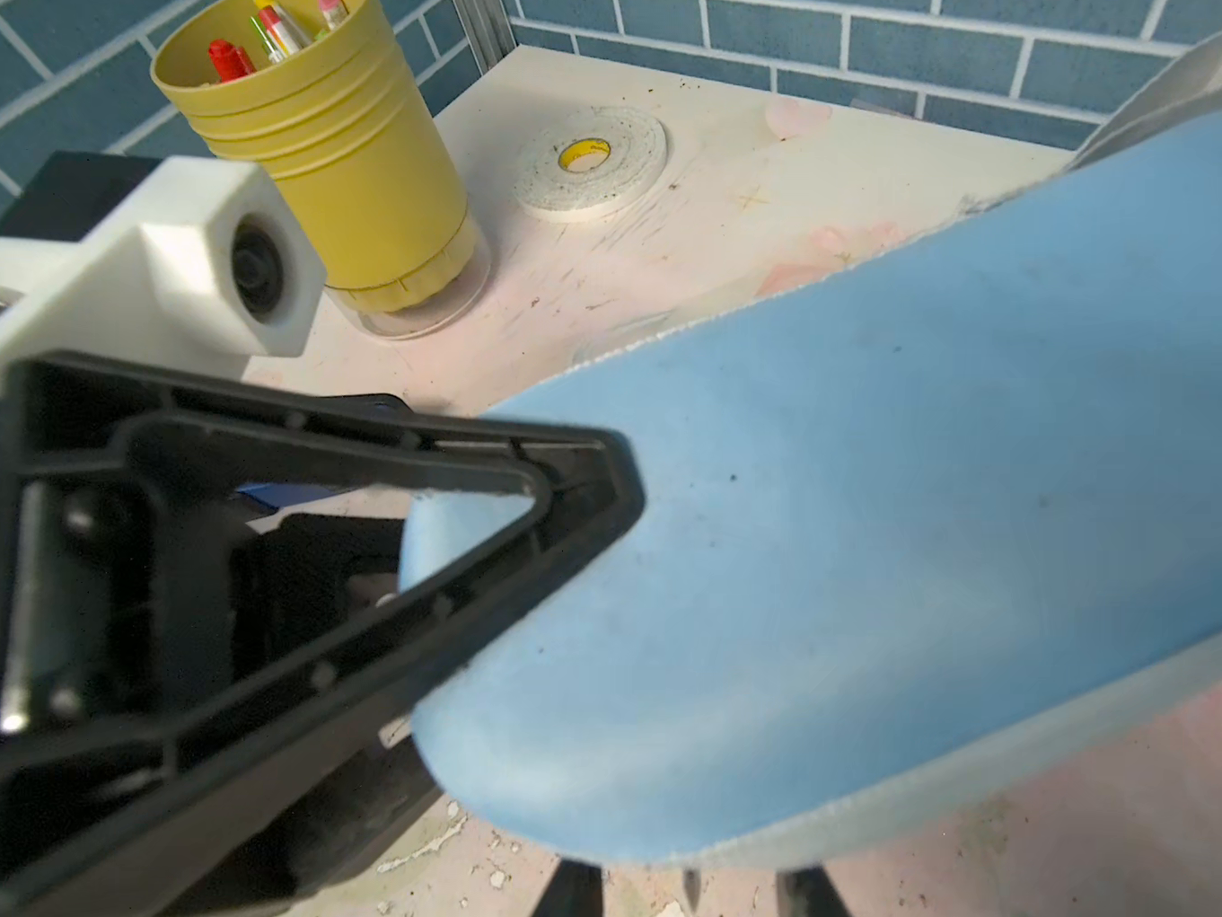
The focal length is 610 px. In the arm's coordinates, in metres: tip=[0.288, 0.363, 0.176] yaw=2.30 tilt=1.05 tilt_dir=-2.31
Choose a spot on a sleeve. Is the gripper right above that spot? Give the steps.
Sleeve: at (970, 506)
Where the gripper would land: (677, 851)
Gap right in the picture ≈ 0.048 m
Gap up in the picture ≈ 0.040 m
Picture right, in the arm's axes = (cos(yaw), sin(yaw)) = (cos(2.30), sin(2.30)) = (-0.666, 0.746)
Picture up, in the arm's axes = (-sin(yaw), cos(yaw)) = (-0.746, -0.666)
Move = gap right · picture right + gap up · picture up = 0.048 · (-0.666, 0.746) + 0.040 · (-0.746, -0.666) = (-0.062, 0.009) m
New position = tip + move = (0.288, 0.363) + (-0.062, 0.009) = (0.226, 0.372) m
Distance to move = √((-0.062)² + 0.009²) = 0.063 m
Lined up (within 0.02 m)? 0.063 ≥ 0.02, so no
